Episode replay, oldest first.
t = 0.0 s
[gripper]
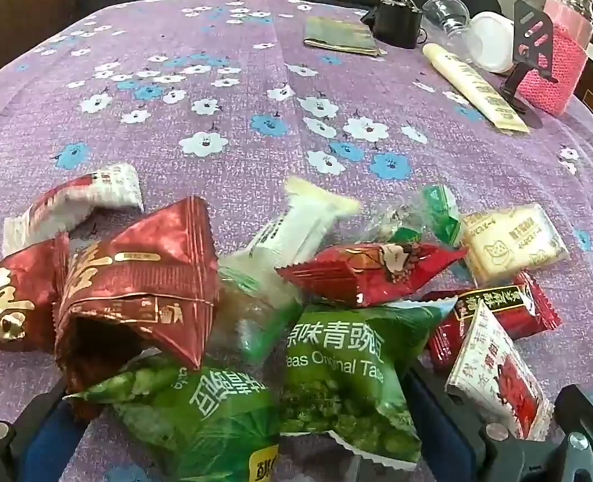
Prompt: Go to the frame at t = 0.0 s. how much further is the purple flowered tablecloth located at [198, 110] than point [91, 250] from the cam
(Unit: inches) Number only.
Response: 4.8

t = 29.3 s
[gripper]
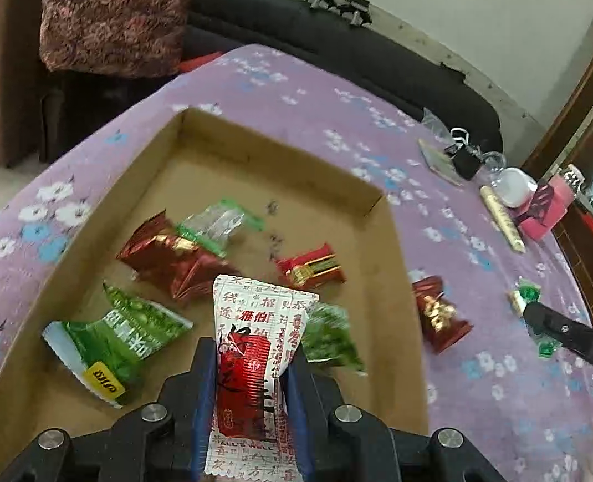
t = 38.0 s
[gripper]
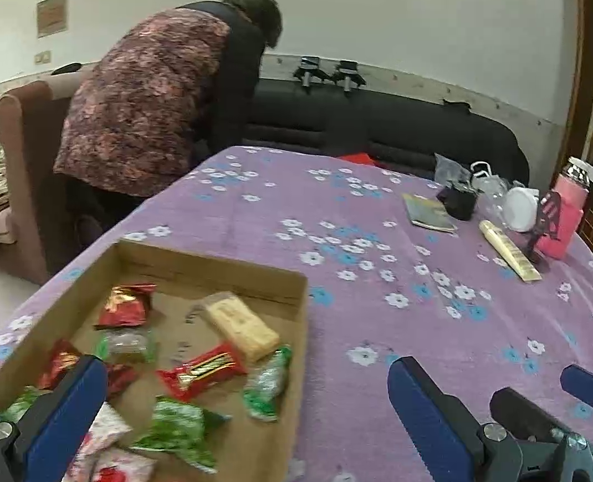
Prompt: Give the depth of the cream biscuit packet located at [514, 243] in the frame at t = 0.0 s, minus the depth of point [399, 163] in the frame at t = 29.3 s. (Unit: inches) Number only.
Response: -13.5

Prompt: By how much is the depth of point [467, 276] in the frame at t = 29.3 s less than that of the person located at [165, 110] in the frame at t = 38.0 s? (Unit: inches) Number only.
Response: 14.6

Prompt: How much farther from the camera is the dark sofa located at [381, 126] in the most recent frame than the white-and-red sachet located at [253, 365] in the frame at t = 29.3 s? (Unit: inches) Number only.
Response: 52.3

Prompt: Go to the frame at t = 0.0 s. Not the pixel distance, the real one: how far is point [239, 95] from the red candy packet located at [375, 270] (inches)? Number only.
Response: 6.7

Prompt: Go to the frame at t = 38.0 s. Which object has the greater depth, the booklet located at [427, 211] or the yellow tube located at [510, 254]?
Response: booklet

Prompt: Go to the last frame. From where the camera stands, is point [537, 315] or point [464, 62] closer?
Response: point [537, 315]

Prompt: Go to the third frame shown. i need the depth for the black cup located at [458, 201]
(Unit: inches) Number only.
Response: 22.5

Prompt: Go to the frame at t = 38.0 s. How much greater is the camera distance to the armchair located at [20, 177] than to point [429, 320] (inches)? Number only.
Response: 23.8

